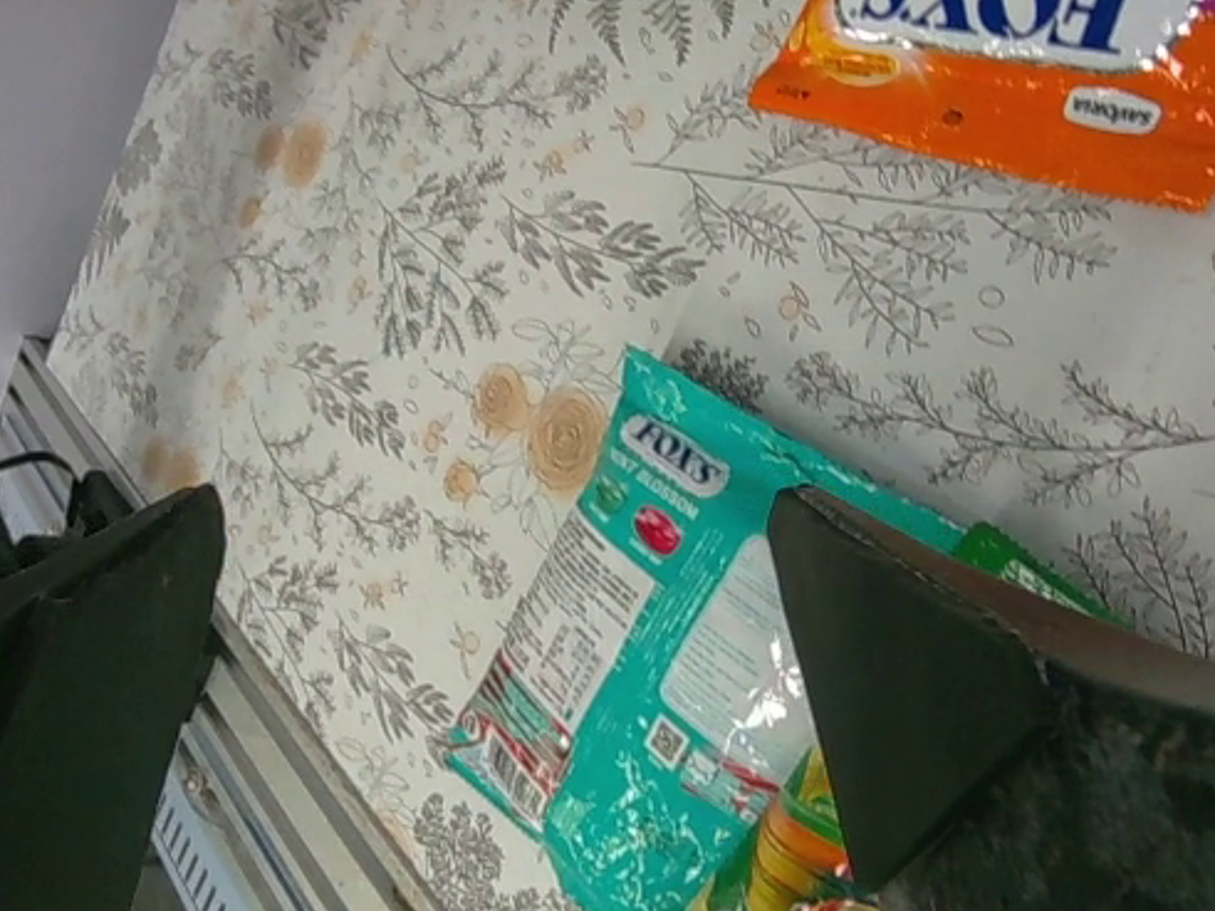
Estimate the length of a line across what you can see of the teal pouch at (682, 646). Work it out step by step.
Real size ≈ 16.2 cm
Edge pixels: (559, 872), (796, 440)
Size in the image = √((796 - 559)² + (872 - 440)²) = 493 px
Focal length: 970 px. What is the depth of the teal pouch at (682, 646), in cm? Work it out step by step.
Distance from the camera = focal length · real size / size in the image = 970 · 16.2 / 493 = 31.9 cm
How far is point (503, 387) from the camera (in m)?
0.40
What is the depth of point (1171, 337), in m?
0.24
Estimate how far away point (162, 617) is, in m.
0.12
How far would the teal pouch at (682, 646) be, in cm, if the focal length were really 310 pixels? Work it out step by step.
Distance from the camera = focal length · real size / size in the image = 310 · 16.2 / 493 = 10.2 cm
